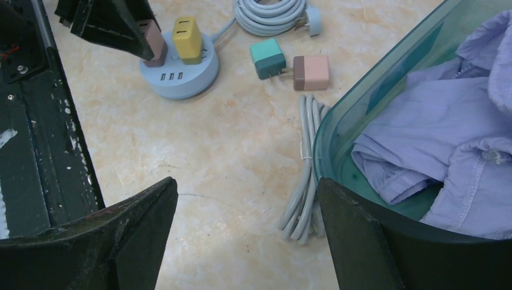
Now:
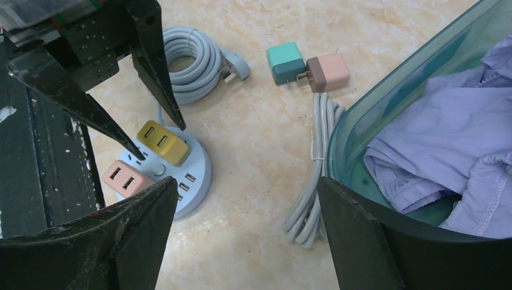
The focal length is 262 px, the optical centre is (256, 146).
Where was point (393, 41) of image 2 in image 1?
[374, 39]
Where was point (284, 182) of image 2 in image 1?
[277, 182]
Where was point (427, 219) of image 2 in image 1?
[416, 208]
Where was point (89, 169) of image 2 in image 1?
[90, 184]
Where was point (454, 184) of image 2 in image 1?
[436, 173]
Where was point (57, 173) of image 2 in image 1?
[60, 189]
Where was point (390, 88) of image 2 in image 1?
[369, 86]
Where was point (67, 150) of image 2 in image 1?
[68, 167]
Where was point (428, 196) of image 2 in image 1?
[414, 185]
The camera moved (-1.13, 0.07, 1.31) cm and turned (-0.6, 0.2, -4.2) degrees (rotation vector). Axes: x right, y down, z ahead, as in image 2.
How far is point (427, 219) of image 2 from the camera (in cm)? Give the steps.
Match in image 1: (416, 208)
Lens distortion: small
Corrected for the turn = (416, 208) rotated by (0.6, -0.2, 4.2) degrees = (409, 216)
Disparity in x = 409 - 427 = -18 px
Pixels from centre = 409 - 256 = 153 px
Depth = (focal length × move right - pixels from centre × move ahead) / disparity = (262 × (-1.13) - 153 × 1.31) / (-18) = (-296.06 - 200.43) / (-18) = -496.49 / (-18) = 27.6 cm
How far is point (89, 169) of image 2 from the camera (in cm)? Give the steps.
Match in image 1: (90, 184)
Lens distortion: small
Corrected for the turn = (90, 184) rotated by (0.6, -0.2, 4.2) degrees = (87, 169)
Disparity in x = 87 - 89 = -2 px, too small to triangulate
Depth by eye ≈ 33.4 cm
